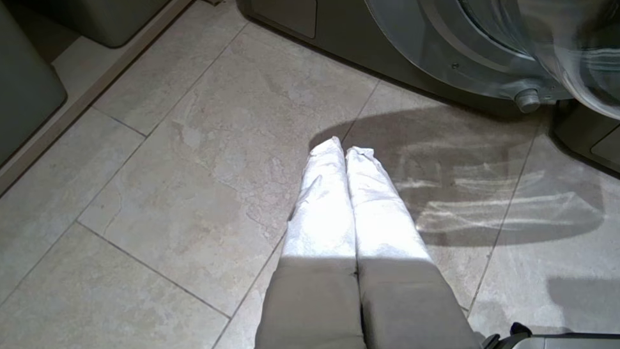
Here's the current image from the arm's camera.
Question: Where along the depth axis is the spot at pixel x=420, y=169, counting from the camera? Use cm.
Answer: about 80cm

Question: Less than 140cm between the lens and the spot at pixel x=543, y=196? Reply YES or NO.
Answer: YES

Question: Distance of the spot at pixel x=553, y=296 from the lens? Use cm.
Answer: about 70cm

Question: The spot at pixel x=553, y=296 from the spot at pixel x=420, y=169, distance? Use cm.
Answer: about 31cm

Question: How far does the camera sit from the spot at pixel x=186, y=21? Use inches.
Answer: about 38in

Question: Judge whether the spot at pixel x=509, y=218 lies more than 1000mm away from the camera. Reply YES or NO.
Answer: NO

